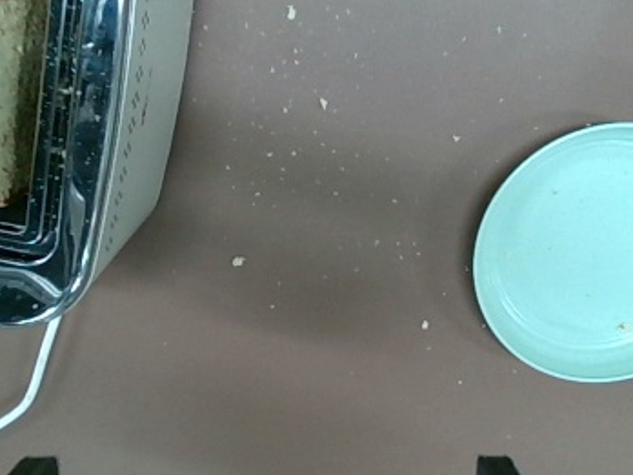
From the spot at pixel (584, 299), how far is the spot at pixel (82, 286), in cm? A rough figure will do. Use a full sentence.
From the spot at pixel (584, 299) to the spot at pixel (82, 286) it is 37 cm.

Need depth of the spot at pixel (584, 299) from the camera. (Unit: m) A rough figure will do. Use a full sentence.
Seen from the camera, the spot at pixel (584, 299) lies at a depth of 0.54 m.

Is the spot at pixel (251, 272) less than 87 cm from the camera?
Yep

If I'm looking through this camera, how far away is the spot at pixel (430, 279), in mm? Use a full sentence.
The spot at pixel (430, 279) is at a depth of 537 mm.

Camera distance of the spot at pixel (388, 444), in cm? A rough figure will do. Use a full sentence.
The z-distance from the camera to the spot at pixel (388, 444) is 58 cm.

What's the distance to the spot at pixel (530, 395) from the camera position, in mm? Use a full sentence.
The spot at pixel (530, 395) sits 569 mm from the camera.

